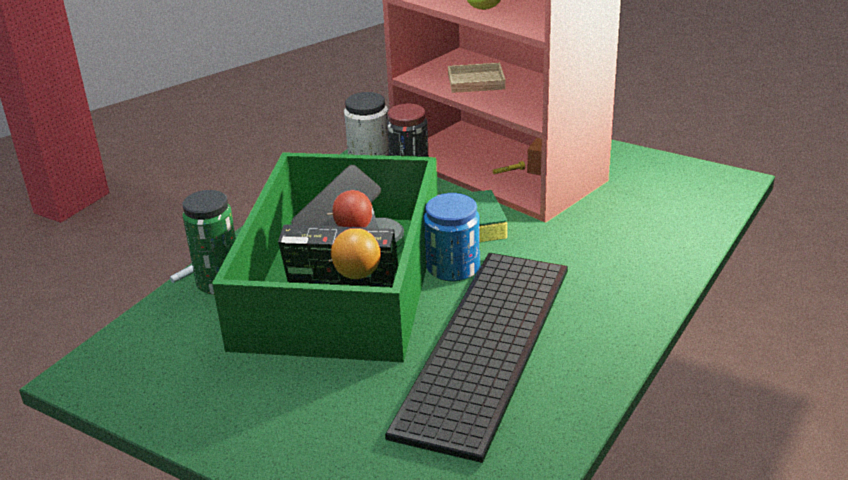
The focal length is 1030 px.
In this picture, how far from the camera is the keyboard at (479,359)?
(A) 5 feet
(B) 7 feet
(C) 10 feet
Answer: A
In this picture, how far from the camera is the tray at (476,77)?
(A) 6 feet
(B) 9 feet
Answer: A
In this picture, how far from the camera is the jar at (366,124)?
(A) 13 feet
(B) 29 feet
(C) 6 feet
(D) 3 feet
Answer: C
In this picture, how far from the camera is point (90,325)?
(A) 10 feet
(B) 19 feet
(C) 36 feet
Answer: A
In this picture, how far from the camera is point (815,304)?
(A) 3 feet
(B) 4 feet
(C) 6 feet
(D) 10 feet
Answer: D
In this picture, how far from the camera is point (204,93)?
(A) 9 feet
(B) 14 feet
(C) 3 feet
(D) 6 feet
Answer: B
